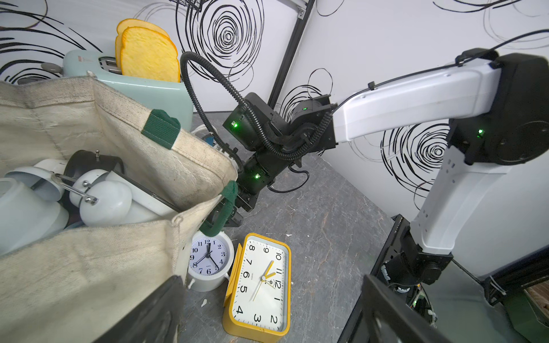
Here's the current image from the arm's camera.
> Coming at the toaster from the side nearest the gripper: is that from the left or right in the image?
Right.
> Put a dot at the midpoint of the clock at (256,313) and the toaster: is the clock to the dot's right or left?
Right.
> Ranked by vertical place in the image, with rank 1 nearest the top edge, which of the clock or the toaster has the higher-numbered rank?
The clock.
